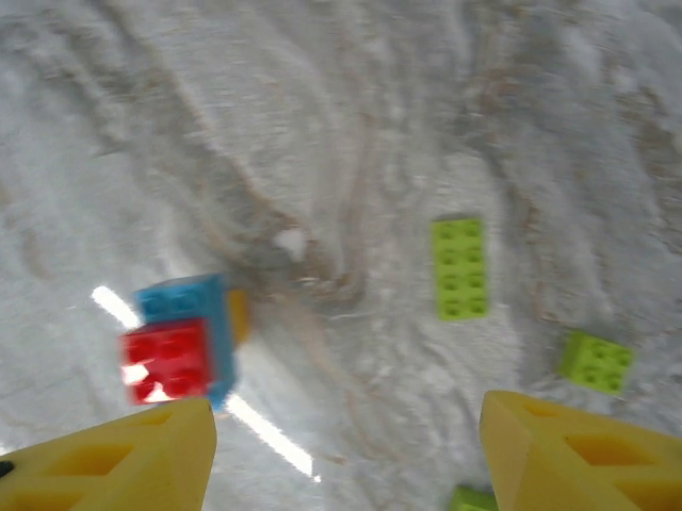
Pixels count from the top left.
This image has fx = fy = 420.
With the camera looking straight north, which compass direction, east or west, leads from the lime-green lego brick near (458, 238) toward the blue brick near (188, 297)?
west
Is pulling the blue brick near (188, 297) to the right in the photo a way to move it away from the green brick near (467, 495)?
no
If a tag for the gripper must sit beside it facing away from the green brick near (467, 495), should it go on the gripper's left or right side?
left
